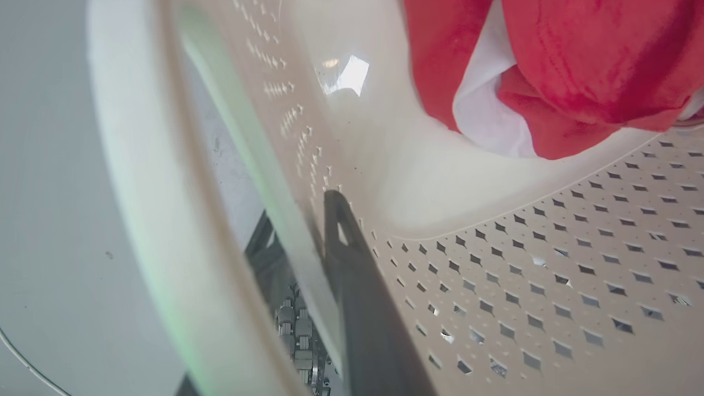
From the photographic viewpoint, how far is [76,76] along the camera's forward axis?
1.331 feet

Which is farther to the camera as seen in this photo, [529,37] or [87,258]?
[87,258]

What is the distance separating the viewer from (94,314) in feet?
1.70

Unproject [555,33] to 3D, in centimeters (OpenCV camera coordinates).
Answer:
(10.8, -8.8, 18.4)

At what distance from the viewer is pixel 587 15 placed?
0.18 m

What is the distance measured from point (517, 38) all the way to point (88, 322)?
0.68m

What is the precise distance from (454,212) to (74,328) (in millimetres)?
622

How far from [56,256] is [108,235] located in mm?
92

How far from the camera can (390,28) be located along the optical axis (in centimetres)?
22.9

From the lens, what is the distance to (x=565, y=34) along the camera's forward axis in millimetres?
186

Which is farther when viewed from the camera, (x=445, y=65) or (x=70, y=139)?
(x=70, y=139)

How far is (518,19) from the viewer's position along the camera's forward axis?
0.572 feet

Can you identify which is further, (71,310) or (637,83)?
(71,310)

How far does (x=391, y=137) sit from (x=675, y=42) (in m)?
0.16

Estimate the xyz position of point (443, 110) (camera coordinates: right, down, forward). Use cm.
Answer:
(6.1, -5.9, 23.1)

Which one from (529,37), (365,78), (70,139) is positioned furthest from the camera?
(70,139)

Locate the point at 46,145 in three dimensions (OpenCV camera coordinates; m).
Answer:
(-0.426, -0.072, 0.427)

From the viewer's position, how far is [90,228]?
0.48 metres

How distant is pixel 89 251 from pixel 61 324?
147 millimetres

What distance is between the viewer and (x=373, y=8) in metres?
0.22

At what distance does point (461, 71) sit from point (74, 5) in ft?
1.57

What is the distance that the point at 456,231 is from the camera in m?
0.28

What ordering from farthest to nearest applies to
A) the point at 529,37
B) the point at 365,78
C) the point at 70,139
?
the point at 70,139 → the point at 365,78 → the point at 529,37
